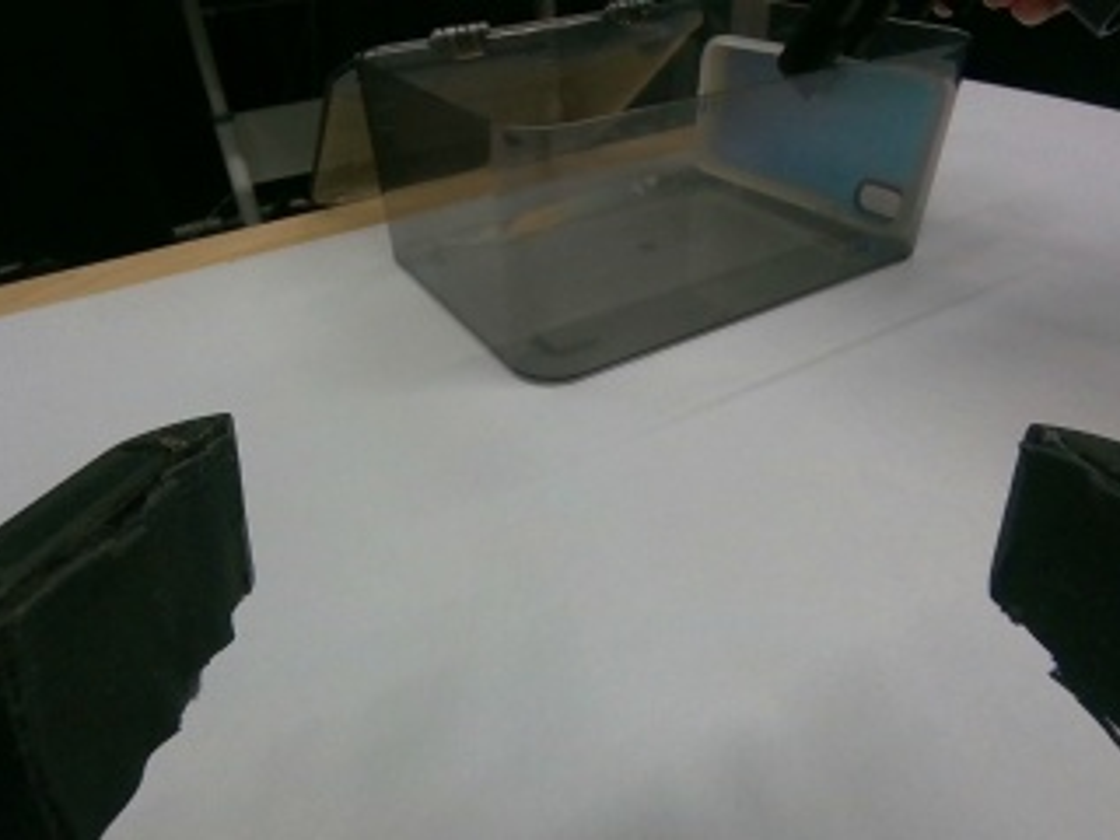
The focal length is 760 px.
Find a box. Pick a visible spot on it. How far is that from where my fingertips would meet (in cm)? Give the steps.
Where the fingertips would meet: pixel (614, 471), depth ~ 11.4 cm
Box: pixel (638, 187), depth ~ 26.7 cm
Forward = object depth - fingertip depth = 26.7 - 11.4 = 15.3 cm
Right of the fingertips ~ 2.2 cm
Down from the fingertips ~ -9.0 cm
Distance = sqrt(forward**2 + right**2 + down**2) = sqrt(15.3**2 + 2.2**2 + (-9.0)**2) = 17.9 cm
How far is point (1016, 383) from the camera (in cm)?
28.6
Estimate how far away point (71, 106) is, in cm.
145.9
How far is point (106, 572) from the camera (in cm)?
6.4
